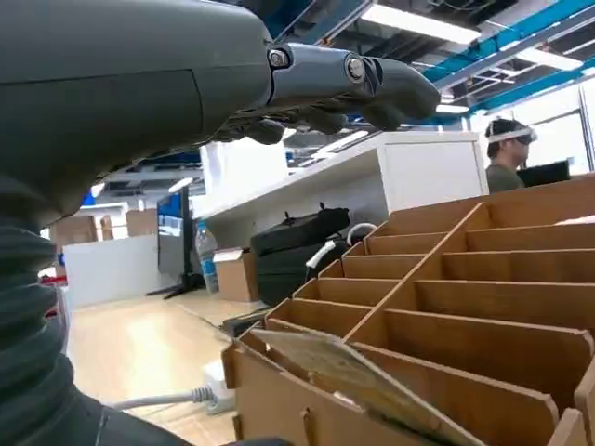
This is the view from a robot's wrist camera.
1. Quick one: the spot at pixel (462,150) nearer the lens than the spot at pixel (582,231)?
No
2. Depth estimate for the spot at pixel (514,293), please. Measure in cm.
The spot at pixel (514,293) is at a depth of 15 centimeters.
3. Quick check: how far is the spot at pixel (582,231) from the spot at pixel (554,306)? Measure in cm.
The straight-line distance between the spot at pixel (582,231) and the spot at pixel (554,306) is 5 centimeters.
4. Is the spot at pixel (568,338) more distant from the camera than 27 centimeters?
No
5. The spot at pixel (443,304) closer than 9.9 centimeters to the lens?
No
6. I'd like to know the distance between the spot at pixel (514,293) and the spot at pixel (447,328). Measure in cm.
The actual distance between the spot at pixel (514,293) and the spot at pixel (447,328) is close to 3 centimeters.
